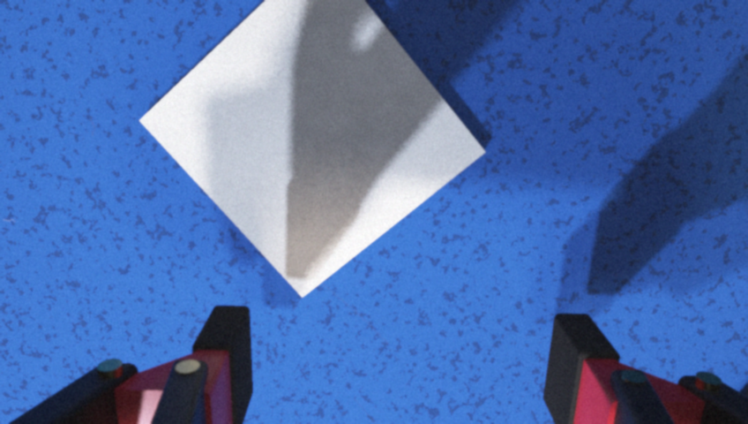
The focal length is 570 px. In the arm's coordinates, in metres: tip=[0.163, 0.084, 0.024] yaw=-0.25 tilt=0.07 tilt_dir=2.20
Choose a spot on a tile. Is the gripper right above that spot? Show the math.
Tile: pixel (312, 132)
Going straight down, the gripper lands at: (400, 314)
Error right in the picture ≈ -0.026 m
Error up in the picture ≈ 0.052 m
Picture right, in the arm's axes = (cos(yaw), sin(yaw)) = (cos(-0.25), sin(-0.25)) = (0.969, -0.247)
Picture up, in the arm's axes = (-sin(yaw), cos(yaw)) = (0.247, 0.969)
Move = error right · picture right + error up · picture up = -0.026 · (0.969, -0.247) + 0.052 · (0.247, 0.969) = (-0.012, 0.057) m
Goal = tip + move = (0.163, 0.084) + (-0.012, 0.057) = (0.151, 0.141) m
Length of the move = √((-0.012)² + 0.057²) = 0.058 m
Lined up (within 0.02 m)? 0.058 ≥ 0.02, so no
